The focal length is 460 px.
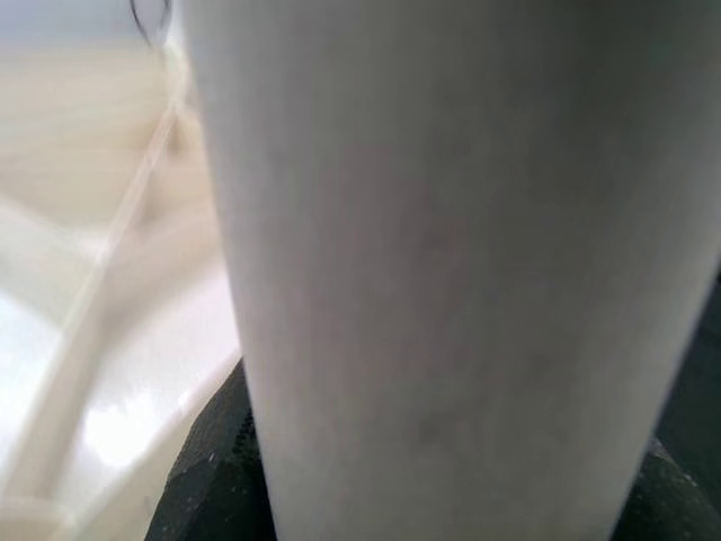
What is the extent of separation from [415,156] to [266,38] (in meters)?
0.018

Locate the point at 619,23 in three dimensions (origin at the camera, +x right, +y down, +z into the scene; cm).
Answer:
(2.3, -2.1, 4.0)

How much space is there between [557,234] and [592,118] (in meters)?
0.011

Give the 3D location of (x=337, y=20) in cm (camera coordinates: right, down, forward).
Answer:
(-0.2, -2.3, 4.3)

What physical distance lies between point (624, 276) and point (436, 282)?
20 millimetres

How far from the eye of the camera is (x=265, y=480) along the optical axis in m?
0.063

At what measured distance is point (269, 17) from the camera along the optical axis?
0.142 feet

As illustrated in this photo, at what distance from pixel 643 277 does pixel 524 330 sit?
14 mm

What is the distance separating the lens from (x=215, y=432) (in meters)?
0.066

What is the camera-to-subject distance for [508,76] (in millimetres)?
42

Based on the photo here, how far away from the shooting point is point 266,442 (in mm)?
62

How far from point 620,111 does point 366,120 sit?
24mm

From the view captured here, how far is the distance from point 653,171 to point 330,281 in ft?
0.112

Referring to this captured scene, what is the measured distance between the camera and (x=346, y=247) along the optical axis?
48 millimetres

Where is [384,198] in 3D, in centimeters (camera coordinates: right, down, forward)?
(0.3, -0.6, 4.6)

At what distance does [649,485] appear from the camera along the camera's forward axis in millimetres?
62

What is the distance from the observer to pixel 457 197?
0.147 feet

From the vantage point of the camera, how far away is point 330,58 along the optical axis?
0.043 m
